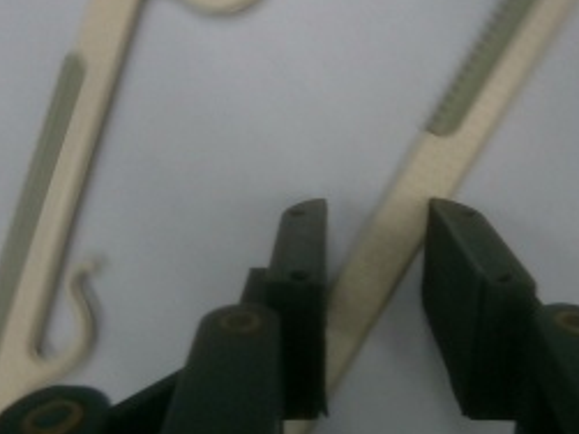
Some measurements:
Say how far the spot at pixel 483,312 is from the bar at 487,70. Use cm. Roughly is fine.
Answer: 6cm
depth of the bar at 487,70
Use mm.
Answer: 105mm
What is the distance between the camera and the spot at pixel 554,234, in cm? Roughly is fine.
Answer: 10cm
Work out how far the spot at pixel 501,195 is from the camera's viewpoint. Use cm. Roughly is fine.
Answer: 10cm
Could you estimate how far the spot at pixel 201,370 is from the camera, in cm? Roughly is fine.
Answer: 6cm
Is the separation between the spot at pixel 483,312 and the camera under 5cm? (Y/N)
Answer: N
